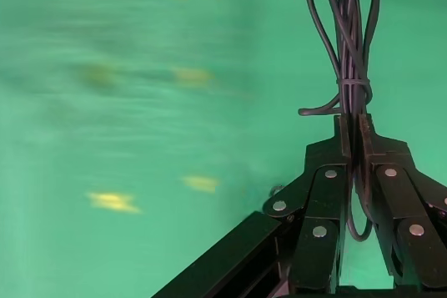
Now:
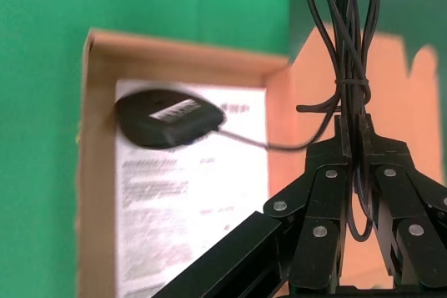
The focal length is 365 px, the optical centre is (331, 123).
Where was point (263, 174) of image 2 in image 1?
out of view
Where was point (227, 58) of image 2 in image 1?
out of view
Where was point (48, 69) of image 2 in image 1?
out of view
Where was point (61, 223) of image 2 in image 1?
out of view
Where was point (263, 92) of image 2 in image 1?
out of view
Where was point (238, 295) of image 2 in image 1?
on the gripper
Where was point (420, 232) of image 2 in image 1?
on the gripper
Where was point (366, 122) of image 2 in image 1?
on the gripper
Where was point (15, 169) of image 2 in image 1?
out of view
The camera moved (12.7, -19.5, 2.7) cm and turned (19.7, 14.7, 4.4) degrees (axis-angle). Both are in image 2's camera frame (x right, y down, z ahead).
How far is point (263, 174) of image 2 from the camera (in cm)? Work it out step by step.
Same point in image 1: out of view, so can't triangulate
Estimated depth ≈ 39.4 cm
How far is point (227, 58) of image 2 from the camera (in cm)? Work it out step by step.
Same point in image 1: out of view, so can't triangulate
Estimated depth ≈ 34.0 cm
